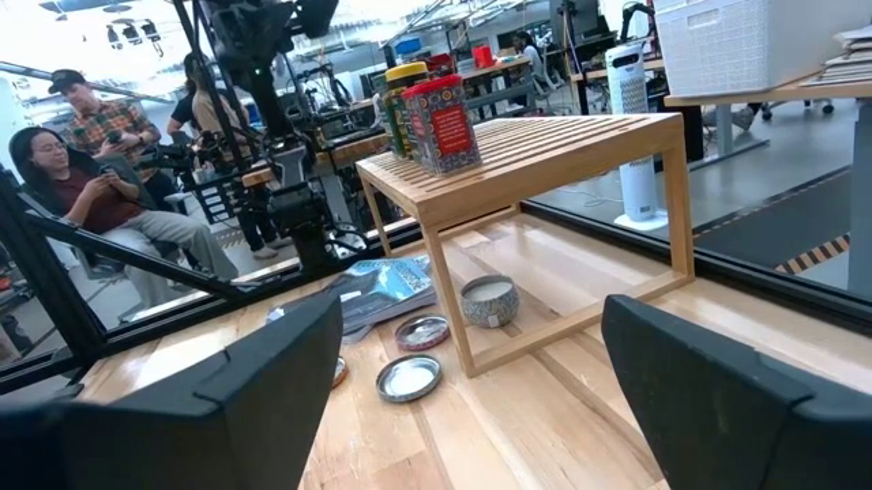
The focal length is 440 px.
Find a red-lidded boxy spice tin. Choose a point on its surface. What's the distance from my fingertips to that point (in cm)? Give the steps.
Where the fingertips would meet: pixel (477, 318), depth ≈ 10.9 cm
Red-lidded boxy spice tin: pixel (433, 100), depth ≈ 37.6 cm
Forward = object depth − fingertip depth = 37.6 − 10.9 = 26.7 cm
Right of the fingertips ≈ -1.1 cm
Down from the fingertips ≈ -14.1 cm
Total distance = √(forward² + right² + down²) = √(26.7² + (-1.1)² + (-14.1)²) = 30.2 cm
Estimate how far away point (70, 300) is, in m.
0.65
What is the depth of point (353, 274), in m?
0.69
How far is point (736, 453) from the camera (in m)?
0.07
